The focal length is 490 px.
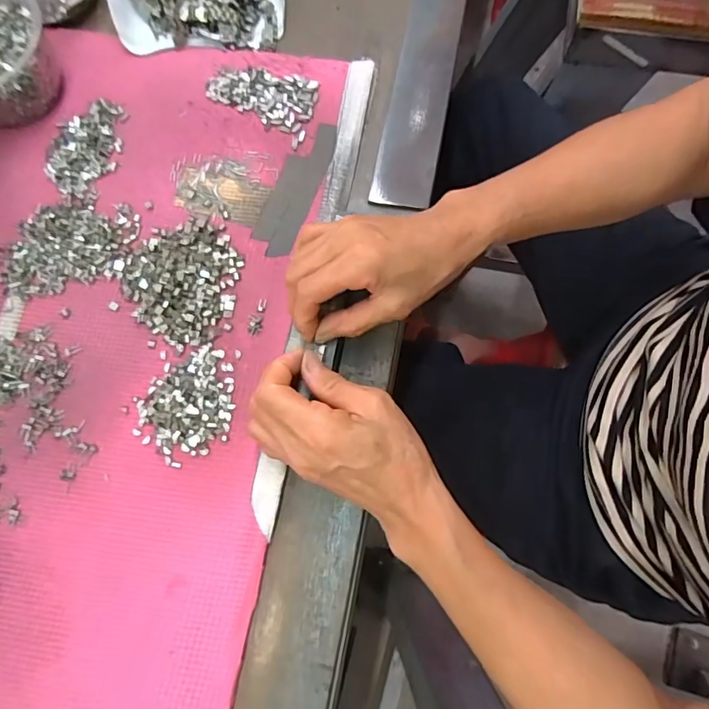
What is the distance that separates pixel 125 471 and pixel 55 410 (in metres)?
0.071

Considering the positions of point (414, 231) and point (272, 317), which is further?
point (272, 317)

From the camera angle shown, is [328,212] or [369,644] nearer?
[328,212]

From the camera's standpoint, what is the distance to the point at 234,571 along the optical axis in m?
0.341

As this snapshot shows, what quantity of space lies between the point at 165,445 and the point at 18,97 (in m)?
0.304

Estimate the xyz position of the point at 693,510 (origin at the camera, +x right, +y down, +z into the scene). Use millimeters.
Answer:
(189, 86, 274)

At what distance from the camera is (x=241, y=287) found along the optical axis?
0.378 meters

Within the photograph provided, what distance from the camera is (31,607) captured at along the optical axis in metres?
0.348

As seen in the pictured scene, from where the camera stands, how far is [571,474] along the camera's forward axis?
0.469 metres

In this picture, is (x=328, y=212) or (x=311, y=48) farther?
(x=311, y=48)

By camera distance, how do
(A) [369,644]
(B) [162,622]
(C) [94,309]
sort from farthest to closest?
(A) [369,644]
(C) [94,309]
(B) [162,622]

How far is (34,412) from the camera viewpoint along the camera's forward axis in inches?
14.61

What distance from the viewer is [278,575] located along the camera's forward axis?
348mm

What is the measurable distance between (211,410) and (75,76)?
326mm

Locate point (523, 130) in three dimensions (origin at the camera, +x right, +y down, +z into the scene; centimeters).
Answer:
(20.6, -27.4, 57.3)

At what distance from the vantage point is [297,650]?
1.108ft

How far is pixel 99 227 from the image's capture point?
395 millimetres

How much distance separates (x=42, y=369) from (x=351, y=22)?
40.0 cm

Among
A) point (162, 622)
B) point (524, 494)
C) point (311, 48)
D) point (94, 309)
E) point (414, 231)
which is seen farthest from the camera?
point (524, 494)

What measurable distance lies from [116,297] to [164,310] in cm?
4.4

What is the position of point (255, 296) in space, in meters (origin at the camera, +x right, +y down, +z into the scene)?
(-0.075, -0.045, 0.376)

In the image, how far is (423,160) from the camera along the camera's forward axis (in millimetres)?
393

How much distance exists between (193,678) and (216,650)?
19 millimetres
